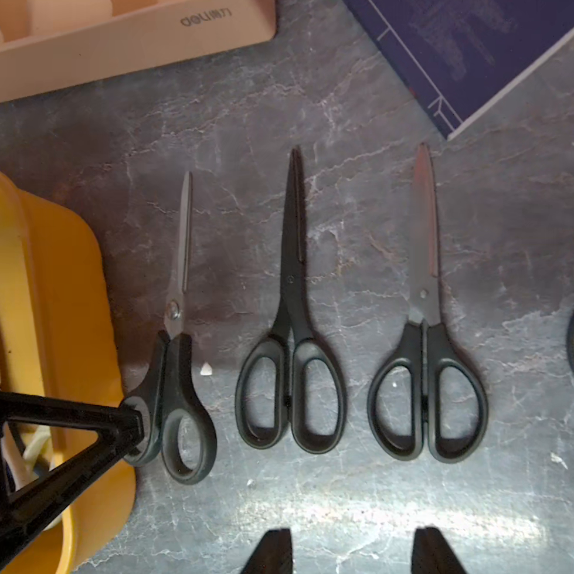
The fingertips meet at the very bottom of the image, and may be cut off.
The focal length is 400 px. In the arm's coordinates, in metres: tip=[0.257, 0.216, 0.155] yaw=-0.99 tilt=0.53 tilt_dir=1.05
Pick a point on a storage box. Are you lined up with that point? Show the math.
Storage box: at (14, 46)
Spot straight below the gripper: (410, 424)
Error right in the picture ≈ -0.235 m
Error up in the picture ≈ 0.212 m
Picture right, in the arm's axes = (cos(yaw), sin(yaw)) = (cos(-0.99), sin(-0.99)) = (0.549, -0.836)
Picture up, in the arm's axes = (-sin(yaw), cos(yaw)) = (0.836, 0.549)
Move = error right × picture right + error up × picture up = -0.235 × (0.549, -0.836) + 0.212 × (0.836, 0.549) = (0.048, 0.313) m
Goal = tip + move = (0.257, 0.216) + (0.048, 0.313) = (0.305, 0.529) m
Distance to move = √(0.048² + 0.313²) = 0.317 m
Lined up (within 0.02 m)? 0.317 ≥ 0.02, so no
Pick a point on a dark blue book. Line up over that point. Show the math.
Dark blue book: at (464, 38)
Spot straight below the gripper: (410, 424)
Error right in the picture ≈ 0.030 m
Error up in the picture ≈ 0.202 m
Picture right, in the arm's axes = (cos(yaw), sin(yaw)) = (cos(-0.99), sin(-0.99)) = (0.549, -0.836)
Picture up, in the arm's axes = (-sin(yaw), cos(yaw)) = (0.836, 0.549)
Move = error right × picture right + error up × picture up = 0.030 × (0.549, -0.836) + 0.202 × (0.836, 0.549) = (0.185, 0.086) m
Goal = tip + move = (0.257, 0.216) + (0.185, 0.086) = (0.442, 0.302) m
Distance to move = √(0.185² + 0.086²) = 0.204 m
Lined up to begin with (within 0.02 m)? 0.204 ≥ 0.02, so no
